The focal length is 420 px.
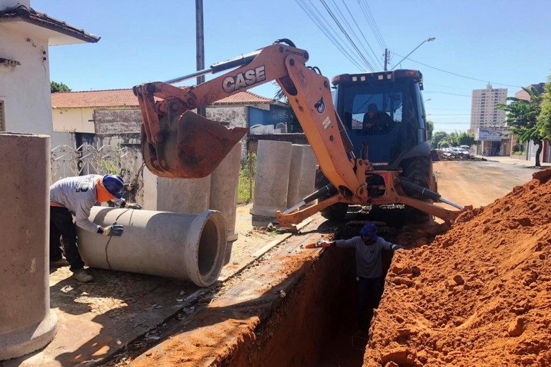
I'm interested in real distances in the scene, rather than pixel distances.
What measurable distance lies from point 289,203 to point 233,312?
265 inches

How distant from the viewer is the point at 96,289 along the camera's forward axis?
4.97 metres

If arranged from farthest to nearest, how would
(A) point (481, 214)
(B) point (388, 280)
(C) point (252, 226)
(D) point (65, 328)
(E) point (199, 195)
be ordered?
(C) point (252, 226)
(E) point (199, 195)
(A) point (481, 214)
(B) point (388, 280)
(D) point (65, 328)

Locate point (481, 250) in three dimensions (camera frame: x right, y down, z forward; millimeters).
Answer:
(2052, 667, 4160)

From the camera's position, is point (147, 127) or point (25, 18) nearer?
point (147, 127)

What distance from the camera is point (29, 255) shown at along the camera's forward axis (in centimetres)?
348

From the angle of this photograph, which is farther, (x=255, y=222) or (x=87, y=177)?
(x=255, y=222)

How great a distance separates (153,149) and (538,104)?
35578 mm

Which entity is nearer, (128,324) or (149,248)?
(128,324)

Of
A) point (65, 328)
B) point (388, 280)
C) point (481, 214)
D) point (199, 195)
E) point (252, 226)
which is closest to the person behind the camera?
point (65, 328)

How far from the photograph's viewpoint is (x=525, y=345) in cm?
235

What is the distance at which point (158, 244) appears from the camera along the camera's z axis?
498 centimetres

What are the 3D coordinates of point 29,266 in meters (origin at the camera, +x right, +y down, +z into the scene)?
(-2.05, 0.69, 3.48)

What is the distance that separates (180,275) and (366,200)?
3687 millimetres

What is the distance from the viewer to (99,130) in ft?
88.2

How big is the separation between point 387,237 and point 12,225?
6.03 m

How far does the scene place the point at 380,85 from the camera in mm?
7832

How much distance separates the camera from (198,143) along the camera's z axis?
452 centimetres

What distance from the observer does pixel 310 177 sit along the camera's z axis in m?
12.0

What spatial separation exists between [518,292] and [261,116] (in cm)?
2614

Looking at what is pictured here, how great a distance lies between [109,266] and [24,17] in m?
7.33

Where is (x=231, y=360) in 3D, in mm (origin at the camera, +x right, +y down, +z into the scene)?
(-393, 1592, 3750)

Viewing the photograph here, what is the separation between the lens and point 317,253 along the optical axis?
21.8 feet
